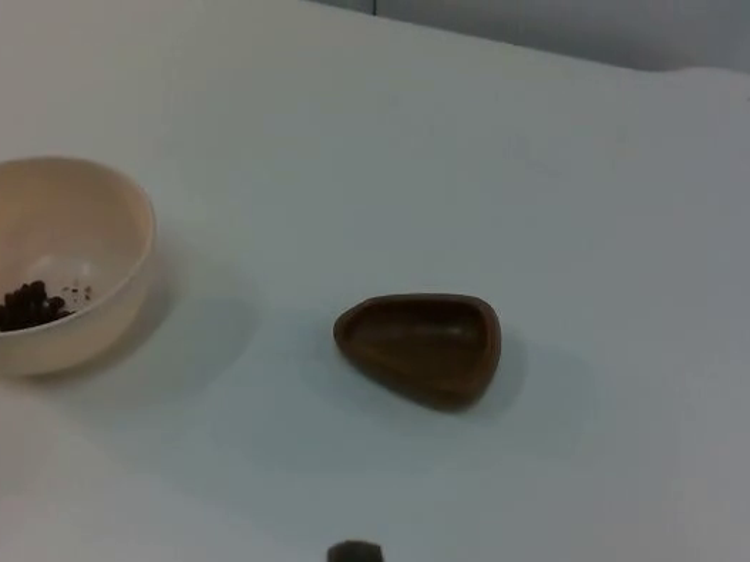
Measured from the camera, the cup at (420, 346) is 498 mm away.
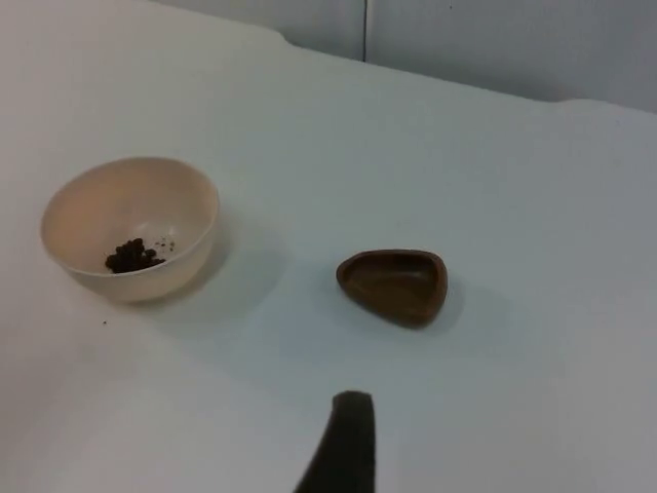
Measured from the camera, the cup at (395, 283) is 541 mm away.
